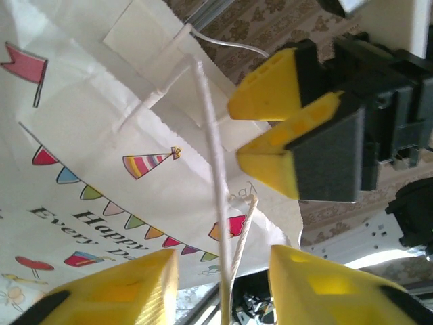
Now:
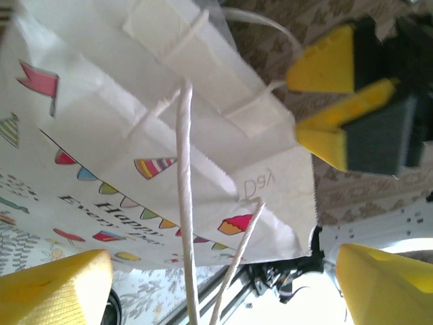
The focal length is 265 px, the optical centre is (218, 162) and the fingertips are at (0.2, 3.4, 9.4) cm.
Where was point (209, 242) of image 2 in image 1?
[198, 251]
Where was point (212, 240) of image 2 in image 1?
[201, 249]
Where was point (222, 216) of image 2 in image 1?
[214, 219]
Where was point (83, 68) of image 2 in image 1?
[74, 54]
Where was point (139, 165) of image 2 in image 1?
[128, 163]
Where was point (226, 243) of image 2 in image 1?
[217, 252]
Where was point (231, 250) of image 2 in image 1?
[221, 261]
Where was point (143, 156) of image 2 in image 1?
[132, 152]
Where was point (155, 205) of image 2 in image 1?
[142, 210]
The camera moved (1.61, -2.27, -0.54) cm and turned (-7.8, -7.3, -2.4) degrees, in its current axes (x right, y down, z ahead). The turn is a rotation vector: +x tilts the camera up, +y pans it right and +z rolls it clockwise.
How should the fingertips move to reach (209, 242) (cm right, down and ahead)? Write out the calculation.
Match in image 1: (198, 251)
Lens distortion: small
Corrected for the turn = (198, 251) rotated by (7.8, 7.3, 2.4) degrees = (229, 212)
Disparity in y = 212 - 242 = -30 px
Pixels from centre = 212 - 162 = 50 px
Depth = (focal length * move down - pixels from centre * move ahead) / disparity = (265 * (-2.27) - 50 * (-0.54)) / (-30) = (-601.55 - (-27)) / (-30) = -574.55 / (-30) = 19.2 cm
Right of the camera = (x - centre x) * depth / focal length = (209 - 218) * 19.2 / 265 = -0.7 cm
Down from the camera = (y - centre y) * depth / focal length = (242 - 162) * 19.2 / 265 = 5.8 cm
From the fingertips = (right, down, depth) - fingertips = (-0.7, 5.8, 19.2) - (0.2, 3.4, 9.4) = (-0.9, 2.4, 9.8) cm
Between the fingers? no
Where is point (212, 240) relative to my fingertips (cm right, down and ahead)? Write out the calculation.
Match in image 1: (201, 249)
Lens distortion: small
Corrected for the turn = (201, 249) rotated by (7.8, 7.3, 2.4) degrees = (232, 210)
Disparity in y = 210 - 240 = -30 px
Pixels from centre = 210 - 162 = 48 px
Depth = (focal length * move down - pixels from centre * move ahead) / disparity = (265 * (-2.27) - 48 * (-0.54)) / (-30) = (-601.55 - (-25.92)) / (-30) = -575.63 / (-30) = 19.2 cm
Right of the camera = (x - centre x) * depth / focal length = (212 - 218) * 19.2 / 265 = -0.4 cm
Down from the camera = (y - centre y) * depth / focal length = (240 - 162) * 19.2 / 265 = 5.7 cm
From the fingertips = (right, down, depth) - fingertips = (-0.4, 5.7, 19.2) - (0.2, 3.4, 9.4) = (-0.6, 2.3, 9.8) cm
Between the fingers? no
